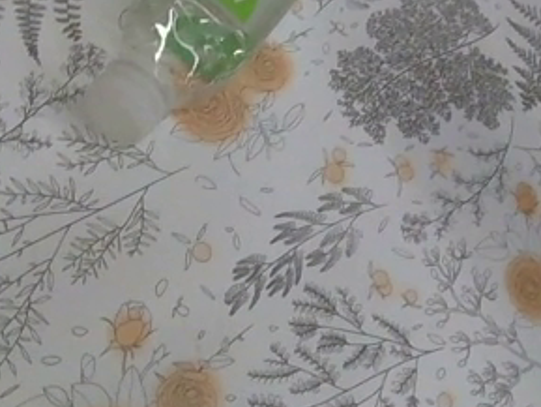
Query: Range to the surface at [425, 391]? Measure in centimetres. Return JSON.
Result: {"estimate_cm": 38}
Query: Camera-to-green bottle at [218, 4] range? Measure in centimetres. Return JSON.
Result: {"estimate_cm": 32}
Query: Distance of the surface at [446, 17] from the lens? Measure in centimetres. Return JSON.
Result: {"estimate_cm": 47}
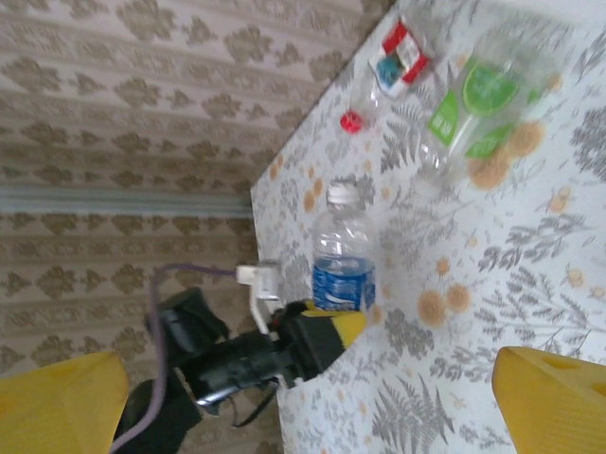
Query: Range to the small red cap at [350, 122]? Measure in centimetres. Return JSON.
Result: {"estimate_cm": 52}
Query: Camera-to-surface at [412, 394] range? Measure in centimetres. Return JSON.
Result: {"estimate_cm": 46}
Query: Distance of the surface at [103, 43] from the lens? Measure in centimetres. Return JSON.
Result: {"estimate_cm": 48}
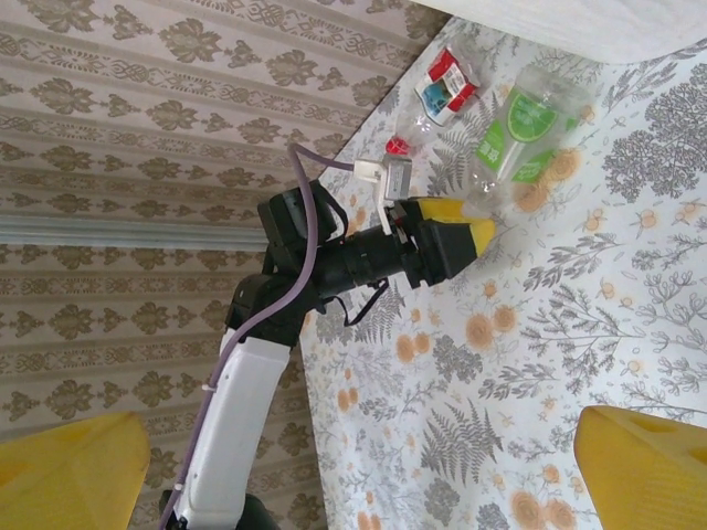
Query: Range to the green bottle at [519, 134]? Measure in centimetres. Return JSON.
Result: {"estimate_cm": 40}
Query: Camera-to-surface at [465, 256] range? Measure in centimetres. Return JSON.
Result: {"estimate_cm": 42}
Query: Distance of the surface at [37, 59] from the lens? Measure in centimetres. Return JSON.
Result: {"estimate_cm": 51}
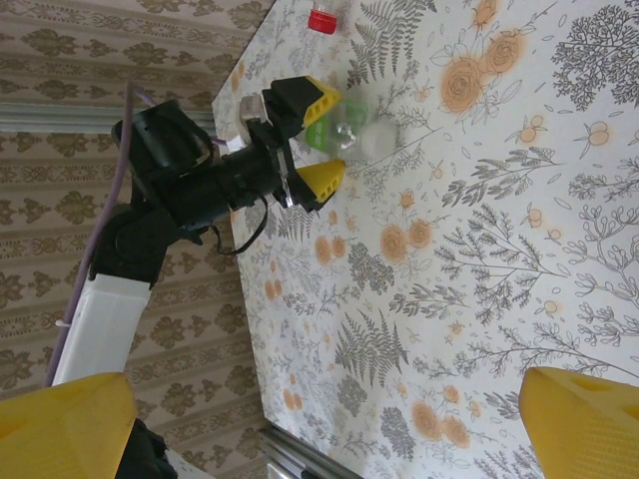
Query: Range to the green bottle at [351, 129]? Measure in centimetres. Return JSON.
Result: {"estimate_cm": 44}
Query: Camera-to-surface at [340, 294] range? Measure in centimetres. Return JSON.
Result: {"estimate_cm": 53}
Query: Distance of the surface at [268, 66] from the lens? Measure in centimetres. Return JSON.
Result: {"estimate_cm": 62}
